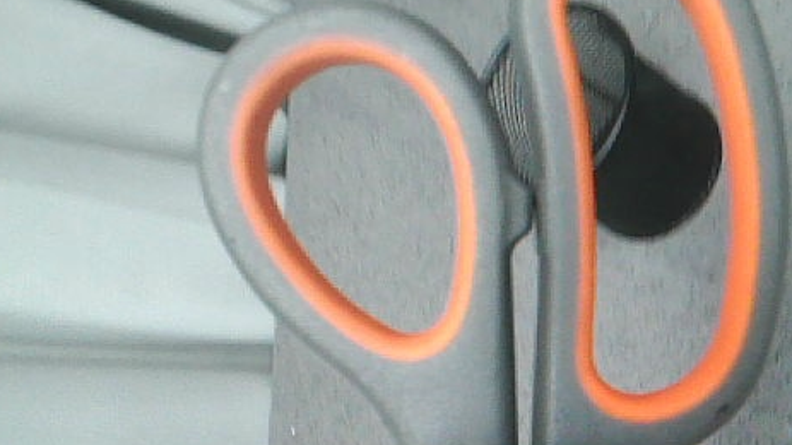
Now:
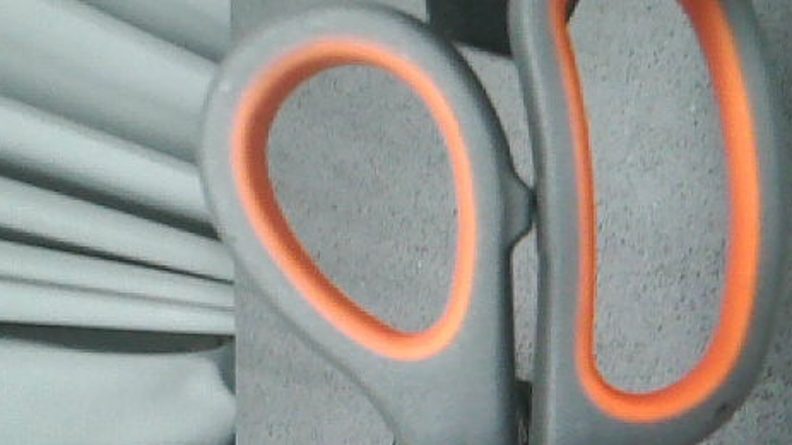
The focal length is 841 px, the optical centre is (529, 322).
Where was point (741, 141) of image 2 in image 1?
moved
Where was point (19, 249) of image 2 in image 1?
out of view
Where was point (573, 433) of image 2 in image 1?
moved
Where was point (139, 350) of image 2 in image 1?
[199, 46]
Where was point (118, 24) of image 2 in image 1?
out of view
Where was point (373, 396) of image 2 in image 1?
moved
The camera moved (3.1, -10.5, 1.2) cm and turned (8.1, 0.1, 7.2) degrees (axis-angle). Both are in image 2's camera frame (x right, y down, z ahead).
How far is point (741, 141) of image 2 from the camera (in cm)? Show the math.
In image 1: it moved, so can't triangulate
Estimated depth: about 10.0 cm
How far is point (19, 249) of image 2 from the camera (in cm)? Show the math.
In image 1: out of view, so can't triangulate
Estimated depth: about 58.2 cm
